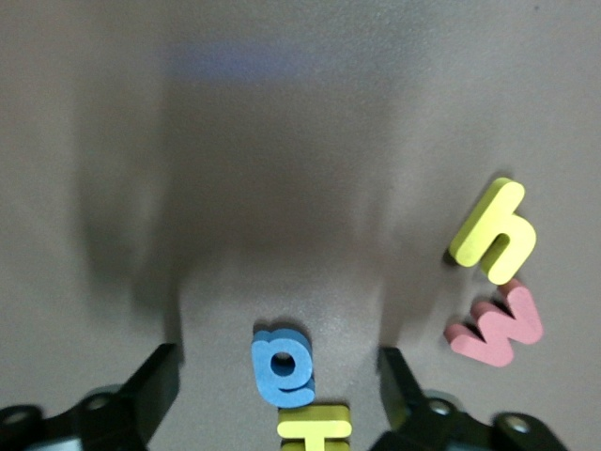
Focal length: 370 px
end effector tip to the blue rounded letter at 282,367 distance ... 1.7 cm
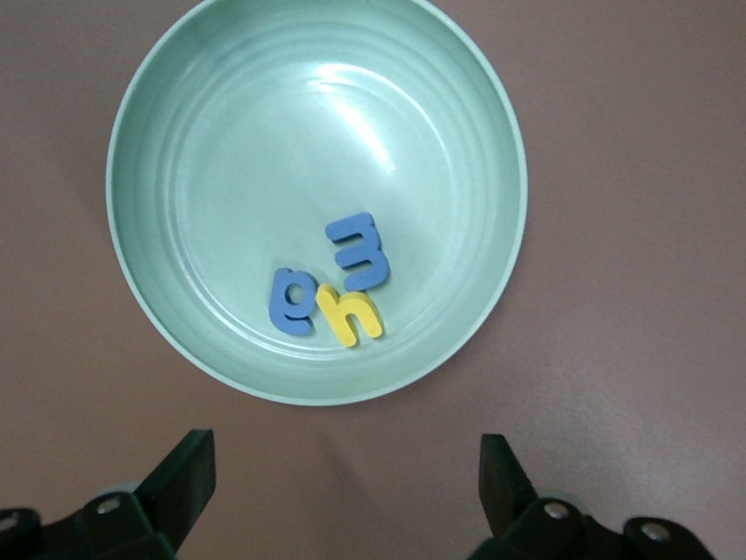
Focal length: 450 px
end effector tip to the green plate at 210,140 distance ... 17.0 cm
